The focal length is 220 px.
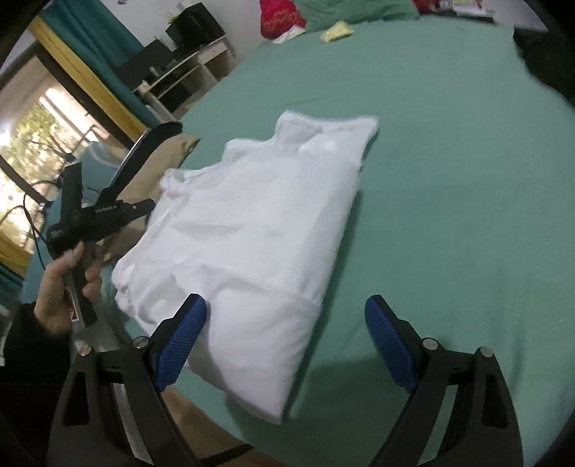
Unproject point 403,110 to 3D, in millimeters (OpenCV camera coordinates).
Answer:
(135, -143, 192)

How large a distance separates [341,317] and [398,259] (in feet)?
0.174

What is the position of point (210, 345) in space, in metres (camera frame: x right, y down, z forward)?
(-0.040, 0.059, 0.106)

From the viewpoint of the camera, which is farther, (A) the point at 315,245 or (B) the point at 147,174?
(B) the point at 147,174

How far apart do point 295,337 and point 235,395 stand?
5.2 cm

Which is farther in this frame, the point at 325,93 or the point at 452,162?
the point at 325,93

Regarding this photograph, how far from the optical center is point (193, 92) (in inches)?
62.06

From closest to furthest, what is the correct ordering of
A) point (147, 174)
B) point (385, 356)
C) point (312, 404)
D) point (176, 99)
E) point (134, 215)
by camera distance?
1. point (385, 356)
2. point (312, 404)
3. point (134, 215)
4. point (147, 174)
5. point (176, 99)

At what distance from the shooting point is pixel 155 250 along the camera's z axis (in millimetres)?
164

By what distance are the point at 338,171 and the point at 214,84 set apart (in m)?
1.874

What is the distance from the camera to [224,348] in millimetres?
104

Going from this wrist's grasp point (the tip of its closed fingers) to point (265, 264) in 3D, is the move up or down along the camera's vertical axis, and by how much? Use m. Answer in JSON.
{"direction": "up", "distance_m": 0.022}

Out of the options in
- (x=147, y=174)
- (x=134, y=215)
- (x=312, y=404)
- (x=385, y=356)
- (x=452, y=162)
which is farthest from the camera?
(x=147, y=174)

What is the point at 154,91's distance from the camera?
115.5 centimetres

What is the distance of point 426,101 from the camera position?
0.183m

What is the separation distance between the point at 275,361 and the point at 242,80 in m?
0.778

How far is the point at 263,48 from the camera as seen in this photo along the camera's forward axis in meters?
0.955

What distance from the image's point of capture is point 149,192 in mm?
359

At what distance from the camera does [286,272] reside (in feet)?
0.370

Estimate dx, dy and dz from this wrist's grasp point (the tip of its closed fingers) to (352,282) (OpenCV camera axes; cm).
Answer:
(4.4, -0.6, 1.0)

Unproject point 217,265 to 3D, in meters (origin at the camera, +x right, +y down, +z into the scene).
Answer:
(-0.039, 0.017, 0.127)

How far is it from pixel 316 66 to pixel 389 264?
464 mm

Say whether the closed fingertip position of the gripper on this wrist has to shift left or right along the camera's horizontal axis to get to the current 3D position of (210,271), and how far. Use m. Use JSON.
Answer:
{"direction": "left", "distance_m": 0.045}

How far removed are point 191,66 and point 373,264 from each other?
194.0cm

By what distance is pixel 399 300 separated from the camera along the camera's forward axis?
0.389 ft

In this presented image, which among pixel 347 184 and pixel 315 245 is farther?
pixel 347 184

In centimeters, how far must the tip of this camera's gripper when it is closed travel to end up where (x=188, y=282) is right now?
6.3
